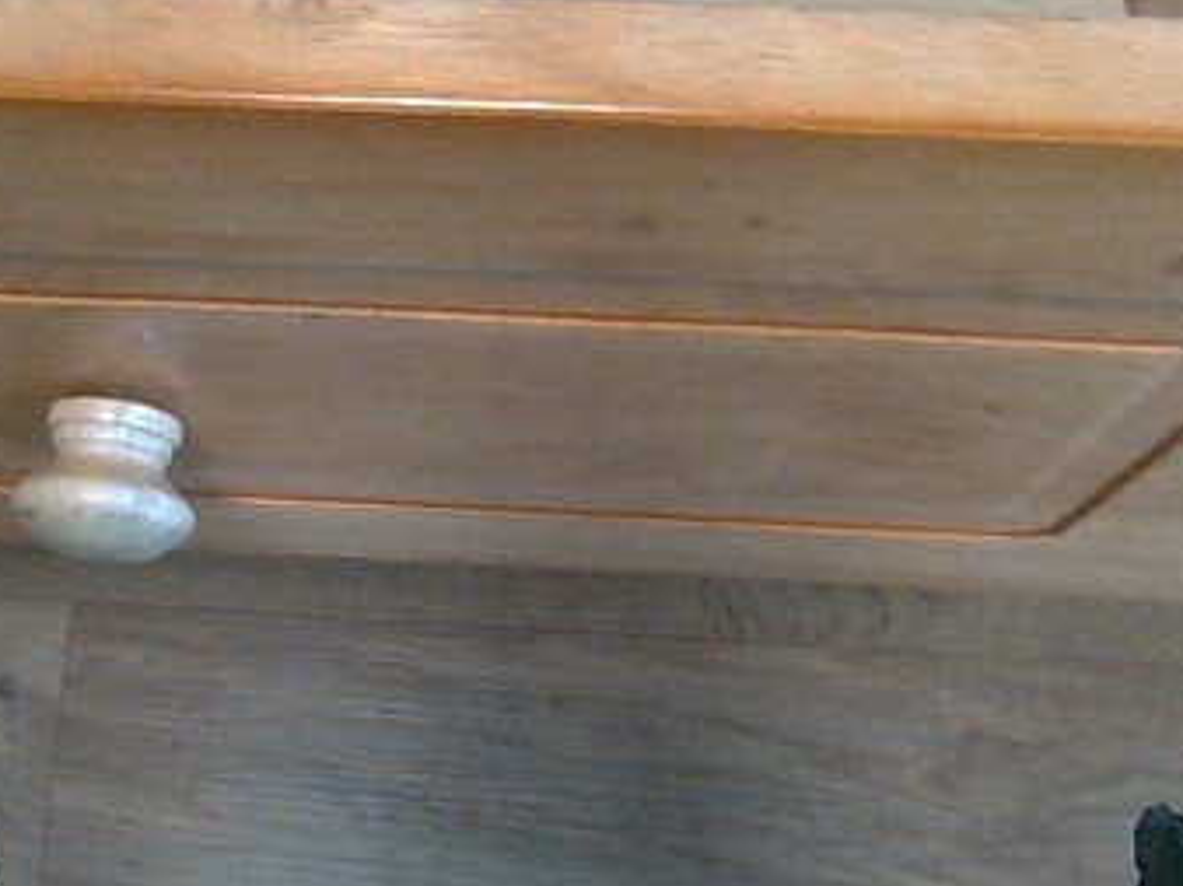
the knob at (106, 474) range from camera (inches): 7.4
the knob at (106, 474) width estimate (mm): 20
